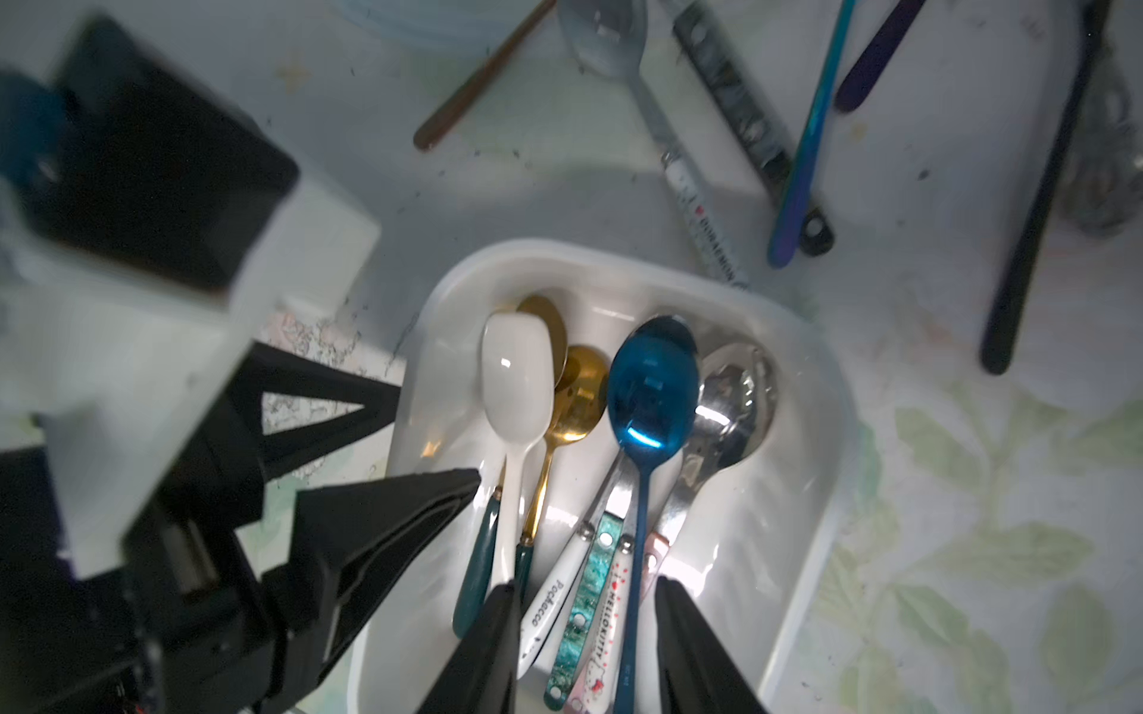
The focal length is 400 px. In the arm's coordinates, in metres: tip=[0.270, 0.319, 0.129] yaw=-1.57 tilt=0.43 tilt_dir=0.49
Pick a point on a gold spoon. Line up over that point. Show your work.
Gold spoon: at (582, 396)
Spot straight below the gripper: (621, 449)
Error right in the image ≈ -0.018 m
Error up in the image ≈ 0.026 m
Image right, in the arm's axes = (cos(yaw), sin(yaw)) = (cos(-1.57), sin(-1.57)) = (0.001, -1.000)
Image up, in the arm's axes = (-sin(yaw), cos(yaw)) = (1.000, 0.001)
Move = error right * image right + error up * image up = -0.018 * (0.001, -1.000) + 0.026 * (1.000, 0.001) = (0.026, 0.018) m
New position = tip + move = (0.270, 0.319) + (0.026, 0.018) = (0.296, 0.337) m
Length of the move = sqrt(0.026^2 + 0.018^2) = 0.032 m
Lined up before moving (within 0.02 m)? 0.032 >= 0.02, so no
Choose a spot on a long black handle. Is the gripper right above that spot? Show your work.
Long black handle: at (1039, 204)
Spot straight below the gripper: (621, 449)
Error right in the image ≈ 0.170 m
Error up in the image ≈ 0.106 m
Image right, in the arm's axes = (cos(yaw), sin(yaw)) = (cos(-1.57), sin(-1.57)) = (0.001, -1.000)
Image up, in the arm's axes = (-sin(yaw), cos(yaw)) = (1.000, 0.001)
Move = error right * image right + error up * image up = 0.170 * (0.001, -1.000) + 0.106 * (1.000, 0.001) = (0.106, -0.170) m
New position = tip + move = (0.270, 0.319) + (0.106, -0.170) = (0.376, 0.149) m
Length of the move = sqrt(0.106^2 + (-0.170)^2) = 0.200 m
Lined up (within 0.02 m)? 0.200 >= 0.02, so no
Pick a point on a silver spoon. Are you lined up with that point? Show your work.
Silver spoon: at (737, 389)
Spot straight below the gripper: (621, 449)
Error right in the image ≈ 0.053 m
Error up in the image ≈ 0.032 m
Image right, in the arm's axes = (cos(yaw), sin(yaw)) = (cos(-1.57), sin(-1.57)) = (0.001, -1.000)
Image up, in the arm's axes = (-sin(yaw), cos(yaw)) = (1.000, 0.001)
Move = error right * image right + error up * image up = 0.053 * (0.001, -1.000) + 0.032 * (1.000, 0.001) = (0.032, -0.053) m
New position = tip + move = (0.270, 0.319) + (0.032, -0.053) = (0.302, 0.266) m
Length of the move = sqrt(0.032^2 + (-0.053)^2) = 0.062 m
Lined up (within 0.02 m)? 0.062 >= 0.02, so no
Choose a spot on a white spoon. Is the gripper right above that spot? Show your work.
White spoon: at (516, 370)
Spot straight below the gripper: (621, 449)
Error right in the image ≈ -0.044 m
Error up in the image ≈ 0.040 m
Image right, in the arm's axes = (cos(yaw), sin(yaw)) = (cos(-1.57), sin(-1.57)) = (0.001, -1.000)
Image up, in the arm's axes = (-sin(yaw), cos(yaw)) = (1.000, 0.001)
Move = error right * image right + error up * image up = -0.044 * (0.001, -1.000) + 0.040 * (1.000, 0.001) = (0.040, 0.044) m
New position = tip + move = (0.270, 0.319) + (0.040, 0.044) = (0.310, 0.363) m
Length of the move = sqrt(0.040^2 + 0.044^2) = 0.059 m
Lined up (within 0.02 m)? 0.059 >= 0.02, so no
